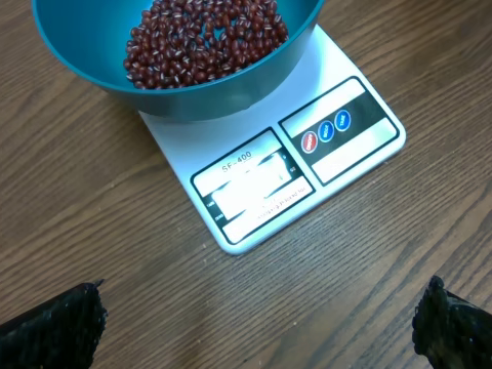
From where the picture was taken, the scale at <262, 160> is about 23.1 centimeters away.
Relative to the end effector, the blue bowl at <85, 26> falls on the left.
From the viewpoint of this photo, the blue bowl at <85, 26> is 21.1 centimeters away.
